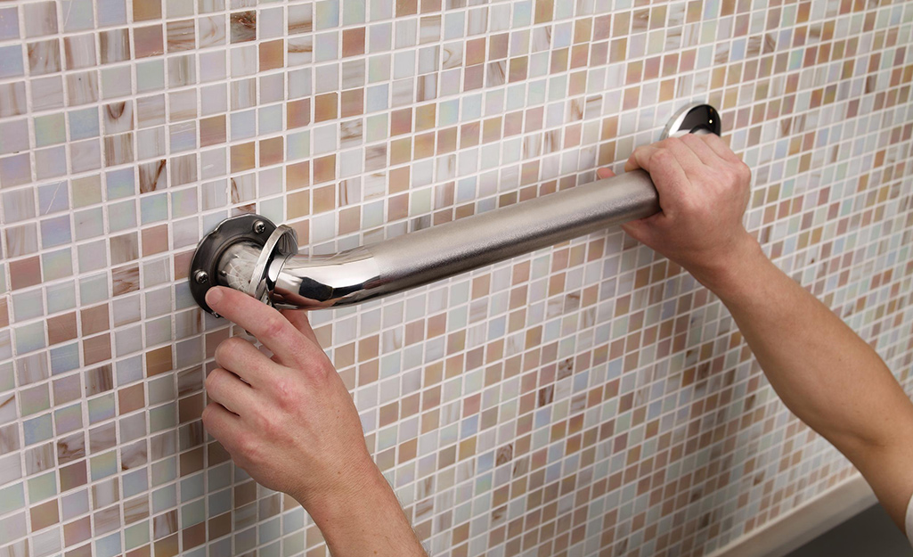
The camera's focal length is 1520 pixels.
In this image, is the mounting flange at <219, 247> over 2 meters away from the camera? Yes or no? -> No.
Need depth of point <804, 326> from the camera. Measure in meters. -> Roughly 1.397 meters from the viewpoint.
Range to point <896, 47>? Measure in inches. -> About 60.0 inches.
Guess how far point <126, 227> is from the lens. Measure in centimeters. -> Roughly 103.2 centimeters.
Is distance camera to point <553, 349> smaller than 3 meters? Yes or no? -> Yes.
